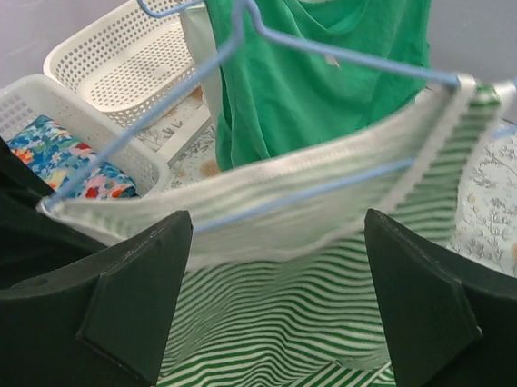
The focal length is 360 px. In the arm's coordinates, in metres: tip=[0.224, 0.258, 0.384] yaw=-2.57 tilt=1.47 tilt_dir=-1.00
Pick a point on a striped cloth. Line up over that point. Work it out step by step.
Striped cloth: pixel (277, 309)
Going straight down, the gripper lands at: (287, 326)
Offset right in the image ≈ -0.009 m
Offset up in the image ≈ 0.010 m
Image right, in the arm's axes = (cos(yaw), sin(yaw)) = (cos(-2.57), sin(-2.57)) = (-0.841, -0.541)
Image up, in the arm's axes = (-sin(yaw), cos(yaw)) = (0.541, -0.841)
Move = offset right * image right + offset up * image up = -0.009 * (-0.841, -0.541) + 0.010 * (0.541, -0.841) = (0.013, -0.004) m
New position = tip + move = (0.224, 0.258) + (0.013, -0.004) = (0.237, 0.254) m
Distance to move = sqrt(0.013^2 + (-0.004)^2) = 0.014 m
Lined up to begin with (within 0.02 m)? 0.014 < 0.02, so yes
